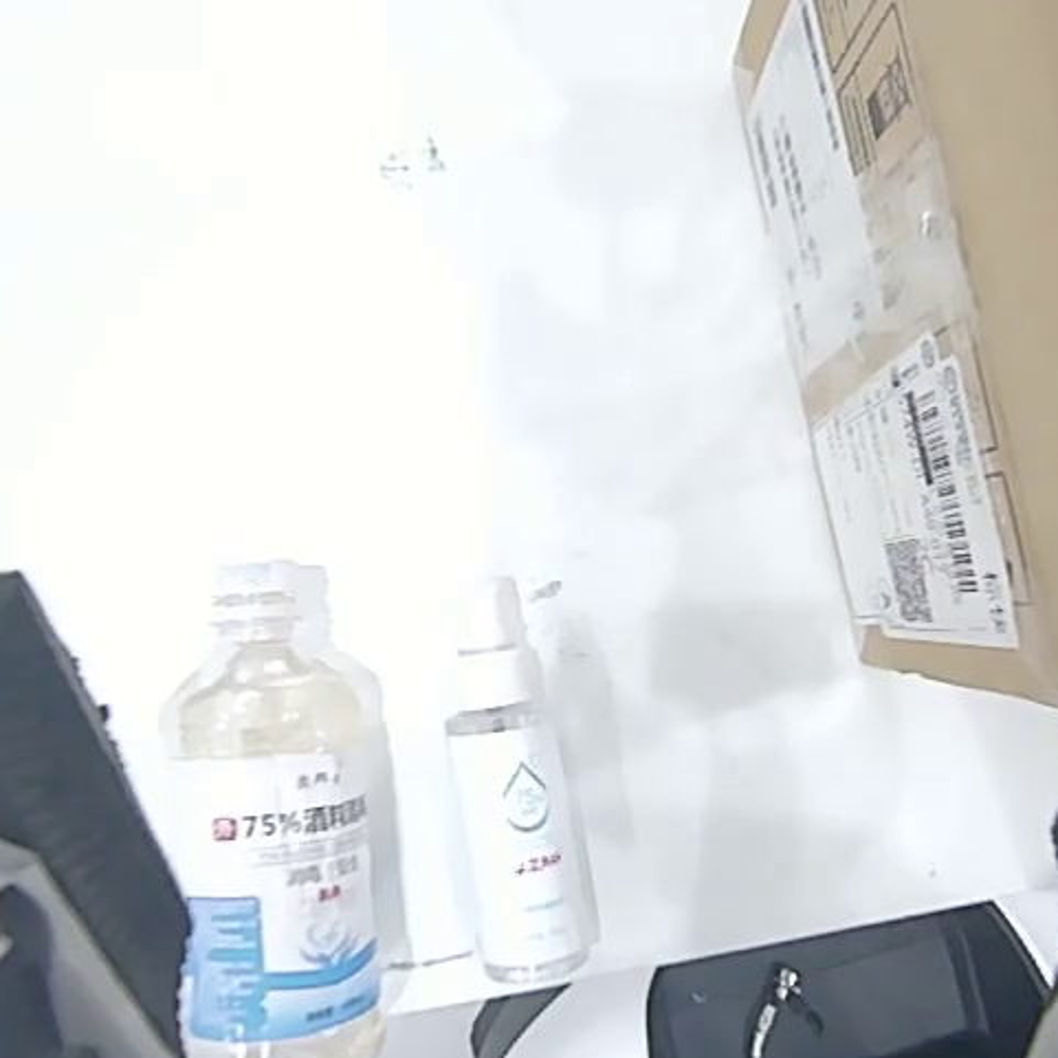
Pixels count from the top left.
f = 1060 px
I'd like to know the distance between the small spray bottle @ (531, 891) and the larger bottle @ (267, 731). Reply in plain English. The actual distance between the small spray bottle @ (531, 891) and the larger bottle @ (267, 731) is close to 10.4 cm.
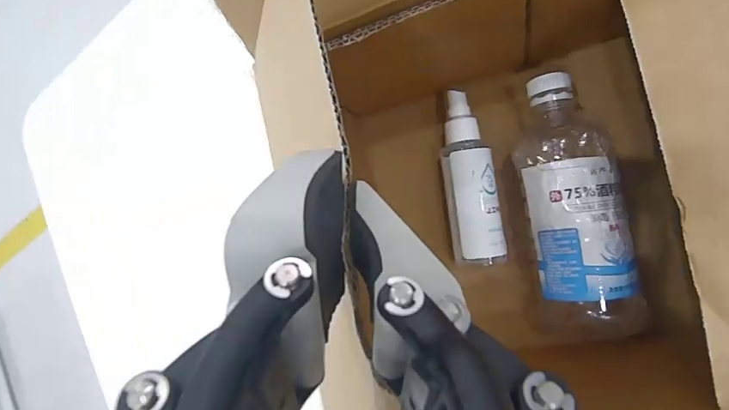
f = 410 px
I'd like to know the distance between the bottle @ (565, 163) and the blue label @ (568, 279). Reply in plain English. The actual distance between the bottle @ (565, 163) and the blue label @ (568, 279) is close to 7.4 cm.
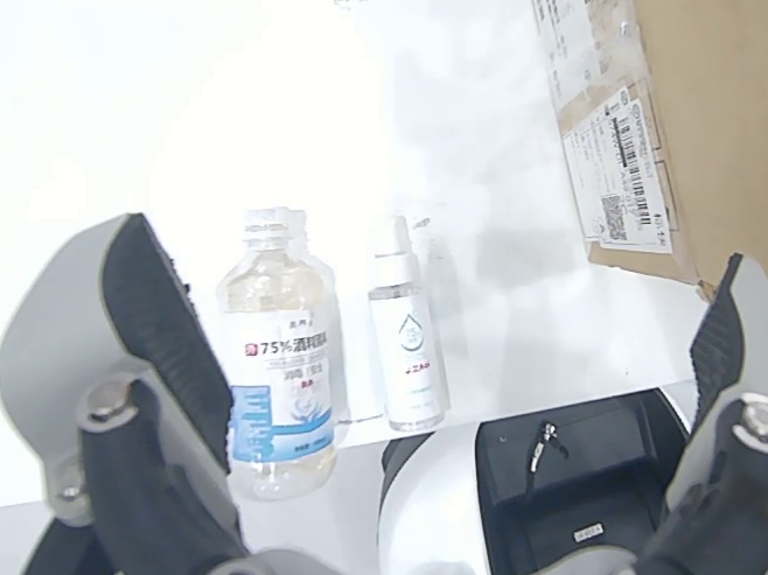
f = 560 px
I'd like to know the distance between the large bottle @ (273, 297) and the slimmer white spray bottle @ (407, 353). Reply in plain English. The actual distance between the large bottle @ (273, 297) and the slimmer white spray bottle @ (407, 353) is close to 9.2 cm.
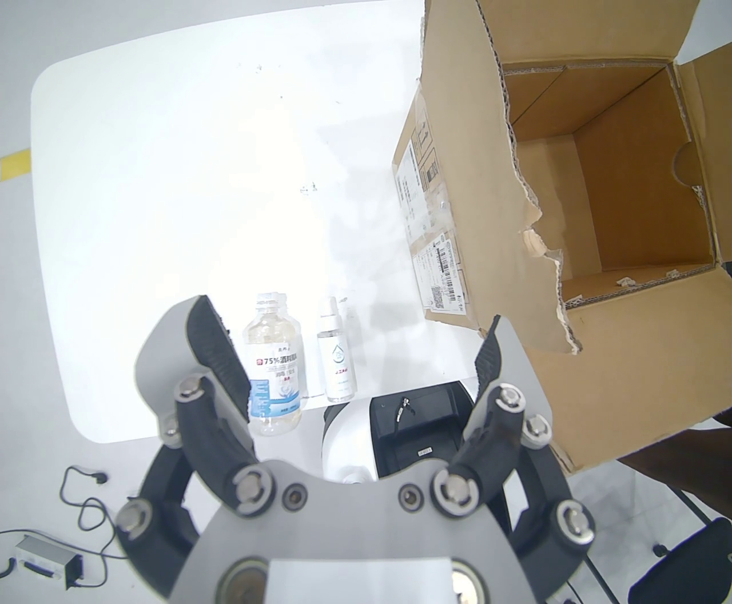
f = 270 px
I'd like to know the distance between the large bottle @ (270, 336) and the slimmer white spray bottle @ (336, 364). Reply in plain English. The actual distance between the large bottle @ (270, 336) and the slimmer white spray bottle @ (336, 364) is close to 9.2 cm.
